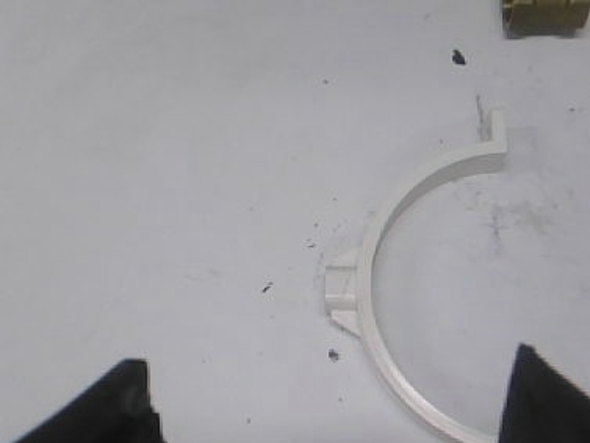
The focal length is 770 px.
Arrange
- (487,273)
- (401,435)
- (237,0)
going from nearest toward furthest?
(401,435) → (487,273) → (237,0)

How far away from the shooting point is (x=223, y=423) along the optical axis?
28.9cm

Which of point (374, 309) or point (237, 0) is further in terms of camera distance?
point (237, 0)

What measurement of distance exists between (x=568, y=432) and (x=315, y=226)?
8.71 inches

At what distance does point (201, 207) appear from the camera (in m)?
0.319

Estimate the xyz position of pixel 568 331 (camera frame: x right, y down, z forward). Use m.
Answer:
(0.107, 0.043, 0.295)

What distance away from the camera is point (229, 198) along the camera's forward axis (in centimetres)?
32.0

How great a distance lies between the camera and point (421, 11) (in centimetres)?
34.7

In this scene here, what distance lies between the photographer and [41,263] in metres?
0.313

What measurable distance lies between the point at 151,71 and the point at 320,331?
13.7cm

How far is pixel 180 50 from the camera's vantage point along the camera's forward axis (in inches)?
13.57

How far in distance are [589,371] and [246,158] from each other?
0.162 metres

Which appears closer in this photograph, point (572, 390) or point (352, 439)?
point (572, 390)

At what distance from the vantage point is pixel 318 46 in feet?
1.126

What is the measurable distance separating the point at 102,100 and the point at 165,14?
50 millimetres

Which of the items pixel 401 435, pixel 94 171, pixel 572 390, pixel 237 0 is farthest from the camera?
pixel 237 0

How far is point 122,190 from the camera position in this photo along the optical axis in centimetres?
32.3

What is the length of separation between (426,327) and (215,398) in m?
0.086

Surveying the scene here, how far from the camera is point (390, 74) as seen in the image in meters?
0.337

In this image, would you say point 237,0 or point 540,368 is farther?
point 237,0

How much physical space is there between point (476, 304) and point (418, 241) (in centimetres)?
3.4

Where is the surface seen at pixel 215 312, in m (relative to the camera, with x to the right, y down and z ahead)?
(-0.031, 0.036, 0.304)

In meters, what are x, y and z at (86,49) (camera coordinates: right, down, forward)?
(-0.091, -0.075, 0.346)
